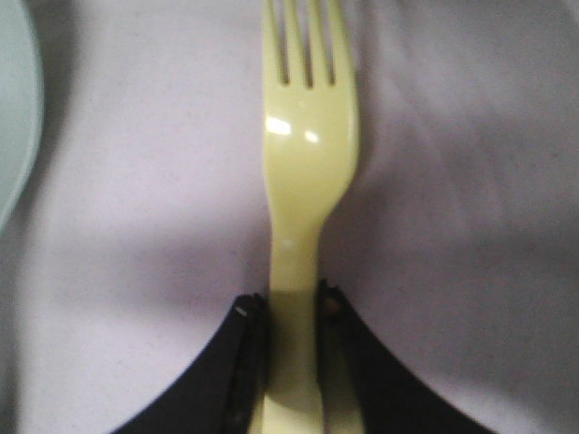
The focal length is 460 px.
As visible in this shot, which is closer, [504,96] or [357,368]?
[357,368]

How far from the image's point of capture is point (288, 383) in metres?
0.115

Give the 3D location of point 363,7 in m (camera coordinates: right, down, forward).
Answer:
(0.018, -0.050, 0.110)

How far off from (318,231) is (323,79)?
3.7 centimetres

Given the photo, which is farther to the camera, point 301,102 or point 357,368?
point 301,102

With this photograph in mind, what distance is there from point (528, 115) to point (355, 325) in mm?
66

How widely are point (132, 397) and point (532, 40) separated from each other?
144 millimetres

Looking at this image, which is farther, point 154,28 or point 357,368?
point 154,28

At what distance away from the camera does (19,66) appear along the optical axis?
4.59 inches

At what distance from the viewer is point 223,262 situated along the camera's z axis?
0.421 feet

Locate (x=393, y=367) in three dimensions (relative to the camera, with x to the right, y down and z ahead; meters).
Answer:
(0.018, 0.026, 0.080)

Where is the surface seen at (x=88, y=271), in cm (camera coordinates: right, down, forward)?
(-5.7, 1.6, 13.2)

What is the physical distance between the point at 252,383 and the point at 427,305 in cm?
6.0

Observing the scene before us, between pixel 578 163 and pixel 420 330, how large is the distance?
0.057 metres

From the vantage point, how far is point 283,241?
115 mm

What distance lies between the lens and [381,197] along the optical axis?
120 millimetres

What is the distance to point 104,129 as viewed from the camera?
12.2 cm

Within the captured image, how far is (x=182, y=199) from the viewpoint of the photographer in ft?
0.409

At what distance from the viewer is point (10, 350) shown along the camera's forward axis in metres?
0.140

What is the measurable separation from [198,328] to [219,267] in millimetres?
20

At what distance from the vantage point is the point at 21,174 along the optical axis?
0.124 meters
